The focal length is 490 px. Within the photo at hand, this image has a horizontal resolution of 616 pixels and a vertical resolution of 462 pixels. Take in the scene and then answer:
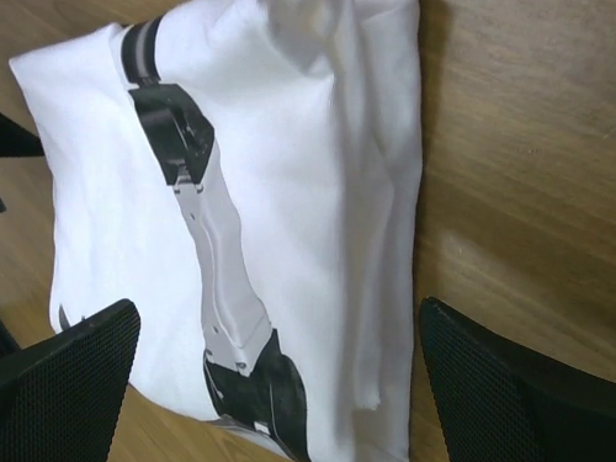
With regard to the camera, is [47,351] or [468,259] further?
[468,259]

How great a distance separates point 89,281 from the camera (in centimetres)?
29.2

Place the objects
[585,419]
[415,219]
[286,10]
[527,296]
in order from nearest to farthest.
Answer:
[585,419] → [286,10] → [527,296] → [415,219]

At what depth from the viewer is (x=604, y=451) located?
0.060m

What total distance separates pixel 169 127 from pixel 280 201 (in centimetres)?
8.8

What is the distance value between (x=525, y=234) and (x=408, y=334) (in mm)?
63

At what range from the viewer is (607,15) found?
0.452ft

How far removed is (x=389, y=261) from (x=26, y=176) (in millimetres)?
375

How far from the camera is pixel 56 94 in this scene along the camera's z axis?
0.282 meters

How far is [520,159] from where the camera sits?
161 mm

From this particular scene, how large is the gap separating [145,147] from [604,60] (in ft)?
0.681

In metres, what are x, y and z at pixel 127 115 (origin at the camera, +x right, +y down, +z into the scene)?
(-0.096, -0.062, 0.257)

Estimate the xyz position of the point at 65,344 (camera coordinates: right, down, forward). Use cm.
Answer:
(-5.3, 2.5, 10.3)

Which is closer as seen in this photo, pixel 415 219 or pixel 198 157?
pixel 415 219

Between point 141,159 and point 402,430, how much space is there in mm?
188

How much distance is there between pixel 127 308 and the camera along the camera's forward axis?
0.137 meters

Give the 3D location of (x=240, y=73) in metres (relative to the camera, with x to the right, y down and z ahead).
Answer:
(-0.024, -0.056, 0.172)

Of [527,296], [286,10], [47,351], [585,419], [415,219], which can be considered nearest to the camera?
[585,419]

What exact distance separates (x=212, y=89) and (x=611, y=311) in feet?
0.529

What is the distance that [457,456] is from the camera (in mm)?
115

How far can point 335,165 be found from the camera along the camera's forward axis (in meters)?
0.164

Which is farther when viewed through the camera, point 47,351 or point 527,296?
point 527,296

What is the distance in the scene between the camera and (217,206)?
22.2cm
